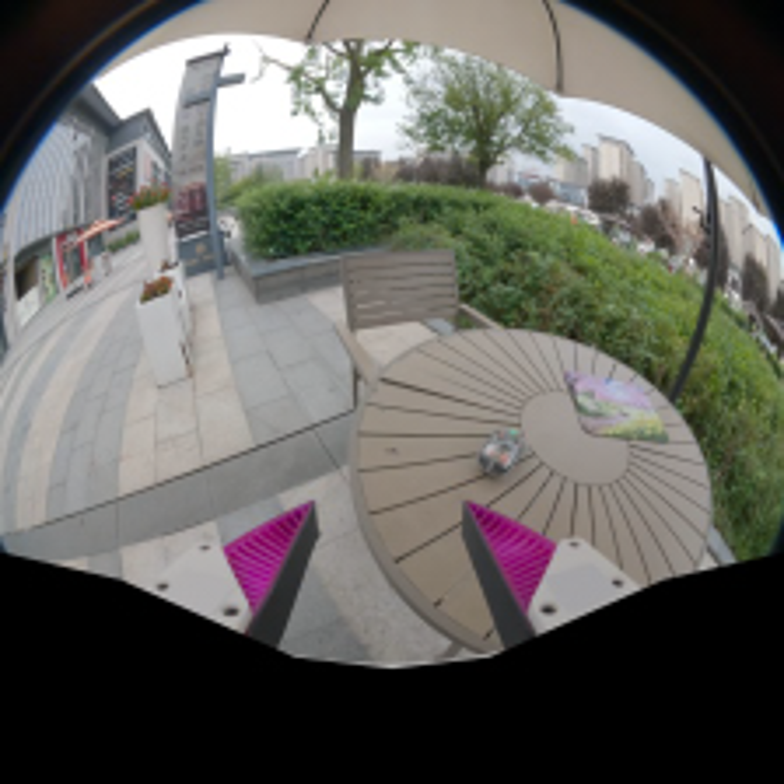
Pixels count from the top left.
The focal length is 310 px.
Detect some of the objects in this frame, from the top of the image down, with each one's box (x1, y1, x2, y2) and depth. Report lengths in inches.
wooden slatted chair: [336, 248, 500, 406]; 45.9 in
white planter: [136, 287, 192, 385]; 66.6 in
colorful booklet: [564, 371, 668, 441]; 22.2 in

